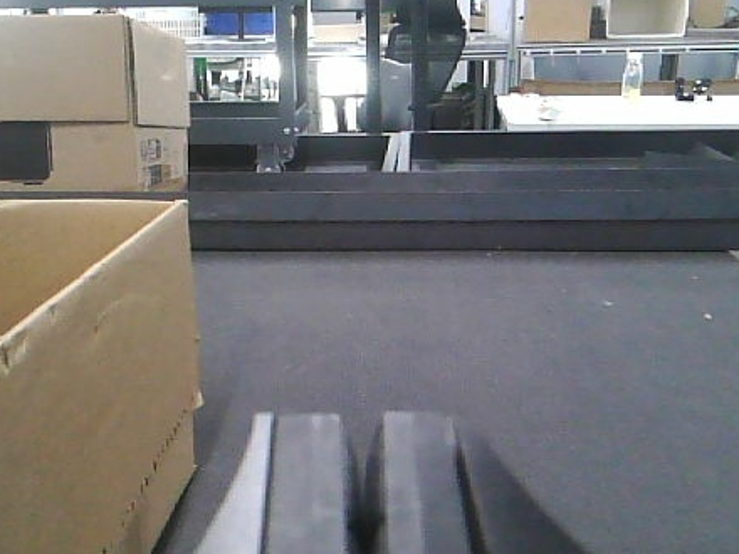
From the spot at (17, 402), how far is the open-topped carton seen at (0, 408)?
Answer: 12 mm
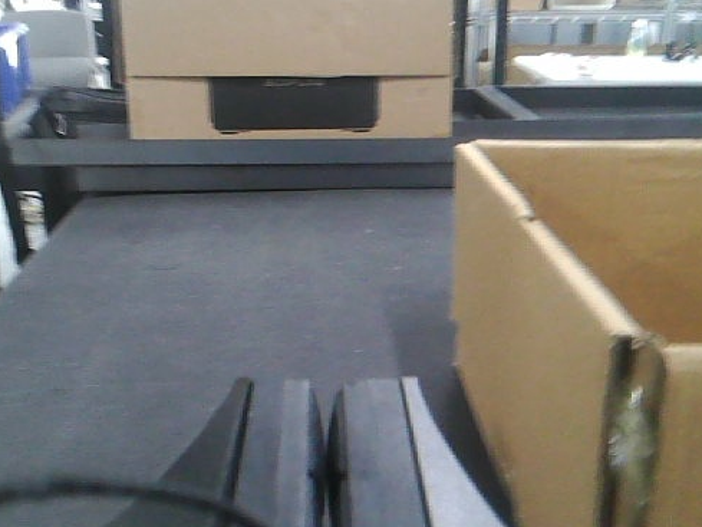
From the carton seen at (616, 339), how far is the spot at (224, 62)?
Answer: 804 mm
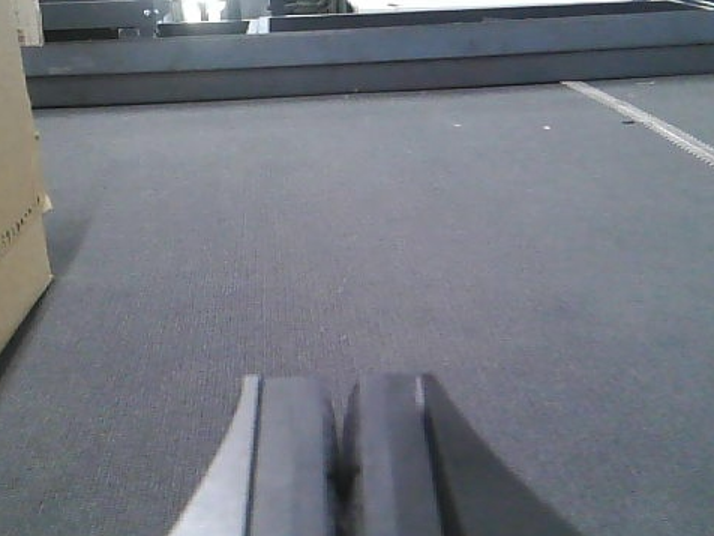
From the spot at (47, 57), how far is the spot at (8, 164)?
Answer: 517 mm
